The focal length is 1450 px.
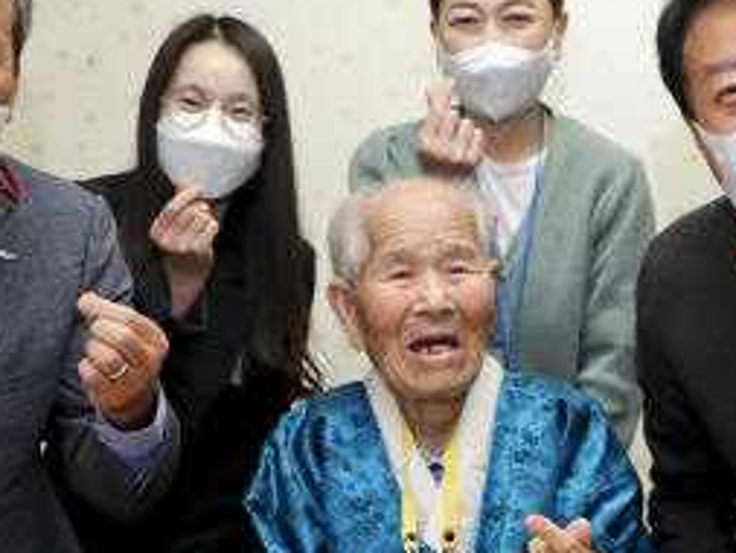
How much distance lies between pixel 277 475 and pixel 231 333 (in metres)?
0.66

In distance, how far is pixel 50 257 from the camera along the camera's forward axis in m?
2.43

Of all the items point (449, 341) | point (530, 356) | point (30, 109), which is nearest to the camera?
point (449, 341)

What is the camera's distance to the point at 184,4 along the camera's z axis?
4337mm

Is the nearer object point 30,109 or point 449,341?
point 449,341

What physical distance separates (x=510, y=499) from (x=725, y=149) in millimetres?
605

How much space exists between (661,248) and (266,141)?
0.97 meters

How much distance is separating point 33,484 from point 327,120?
2043mm

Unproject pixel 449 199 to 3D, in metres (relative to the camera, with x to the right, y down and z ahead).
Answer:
(0.13, -0.12, 2.30)

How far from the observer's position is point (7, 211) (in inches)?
96.7

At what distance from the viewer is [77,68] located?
441 centimetres

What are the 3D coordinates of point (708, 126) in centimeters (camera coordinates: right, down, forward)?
(50, -22, 211)

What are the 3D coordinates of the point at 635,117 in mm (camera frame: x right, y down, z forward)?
(763, -455, 4144)

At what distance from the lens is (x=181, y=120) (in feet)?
9.62

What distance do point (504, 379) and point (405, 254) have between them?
25cm

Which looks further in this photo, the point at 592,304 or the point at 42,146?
the point at 42,146

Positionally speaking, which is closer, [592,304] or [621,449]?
[621,449]

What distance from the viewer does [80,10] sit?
14.4 ft

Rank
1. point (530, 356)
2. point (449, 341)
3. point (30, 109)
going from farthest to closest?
point (30, 109) → point (530, 356) → point (449, 341)

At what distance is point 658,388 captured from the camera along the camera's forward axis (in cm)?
228

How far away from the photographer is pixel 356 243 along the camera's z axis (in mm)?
2315

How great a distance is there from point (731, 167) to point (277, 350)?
44.8 inches

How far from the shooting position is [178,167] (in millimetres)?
2945
